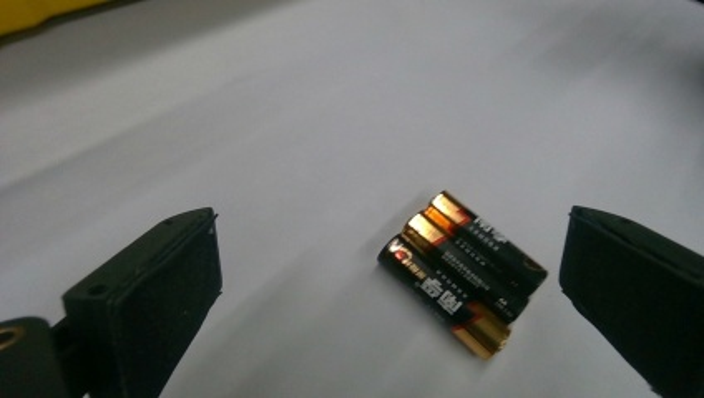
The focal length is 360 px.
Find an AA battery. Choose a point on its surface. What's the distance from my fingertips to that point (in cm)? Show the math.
Where the fingertips would meet: at (382, 223), depth ≈ 11.4 cm
AA battery: at (480, 330), depth ≈ 11.9 cm
Ahead = object depth − fingertip depth = 11.9 − 11.4 = 0.5 cm
Right of the fingertips ≈ 3.3 cm
Down from the fingertips ≈ 3.6 cm
Total distance = √(ahead² + right² + down²) = √(0.5² + 3.3² + 3.6²) = 4.9 cm
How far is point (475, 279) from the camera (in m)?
0.127
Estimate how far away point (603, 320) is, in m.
0.079
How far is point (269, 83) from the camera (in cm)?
18.6
